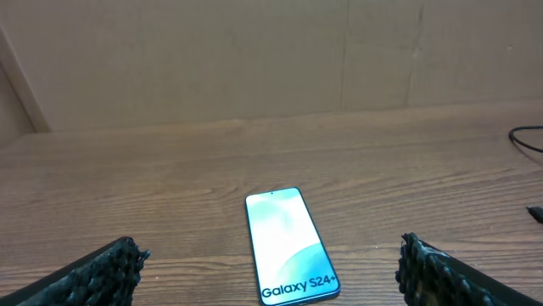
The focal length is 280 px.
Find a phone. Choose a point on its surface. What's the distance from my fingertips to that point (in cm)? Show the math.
Where the fingertips would meet: at (269, 251), depth: about 9.5 cm
Phone: at (297, 276), depth: about 26.3 cm
Ahead = object depth - fingertip depth = 26.3 - 9.5 = 16.8 cm
Right of the fingertips: about 2.5 cm
Down from the fingertips: about 8.4 cm
Distance = sqrt(ahead^2 + right^2 + down^2) = sqrt(16.8^2 + 2.5^2 + 8.4^2) = 18.9 cm
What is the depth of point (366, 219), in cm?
33.2
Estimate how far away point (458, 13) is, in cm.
53.3
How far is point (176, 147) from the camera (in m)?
0.531
